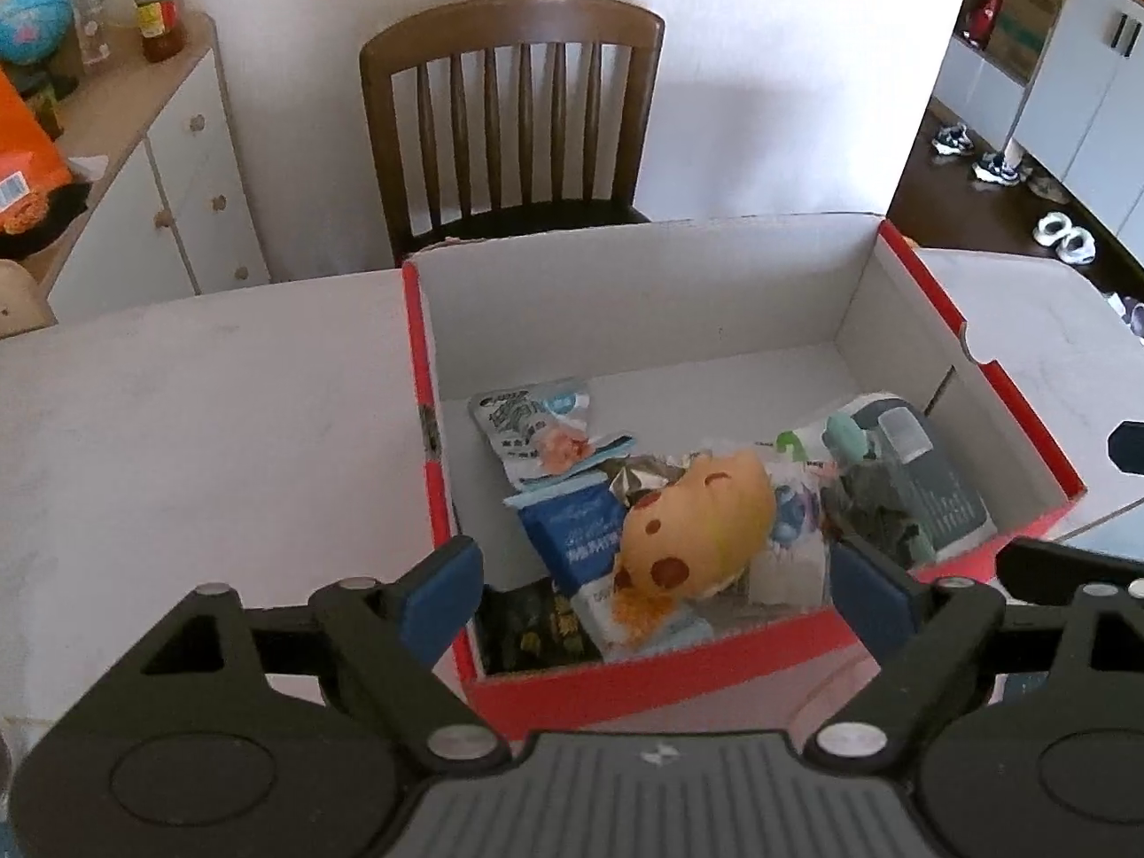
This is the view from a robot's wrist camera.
(1) I'd like to know the width of the yellow plush toy at (687, 539). Reply in plain English.
Solution: About 46 mm, judging by the image.
(2) wondering how long the yellow plush toy at (687, 539) is
Reply in plain English.
Solution: I'd guess 82 mm.
(3) i need the depth for the yellow plush toy at (687, 539)
Reply in plain English.
Solution: Around 244 mm.
